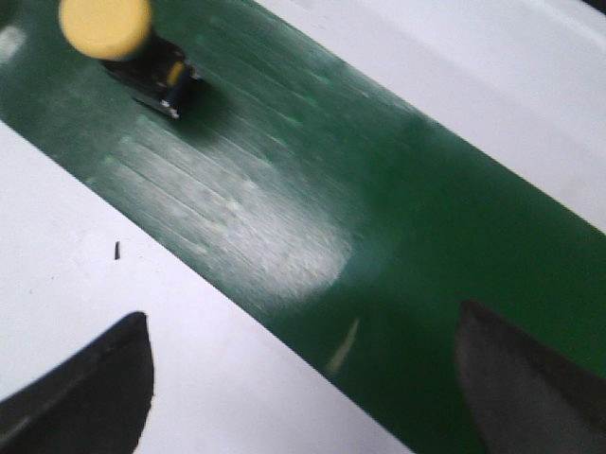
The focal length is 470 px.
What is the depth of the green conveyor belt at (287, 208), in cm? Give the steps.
True size: about 14.4 cm
Opposite edges: (221, 291), (383, 89)
Size in pixels = sqrt((383 - 221)^2 + (291 - 89)^2) = 259 px
Distance from the camera = focal length * true size / size in pixels = 470 * 14.4 / 259 = 26.1 cm
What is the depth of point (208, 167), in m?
0.263
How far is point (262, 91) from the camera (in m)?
0.270
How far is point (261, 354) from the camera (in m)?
0.314
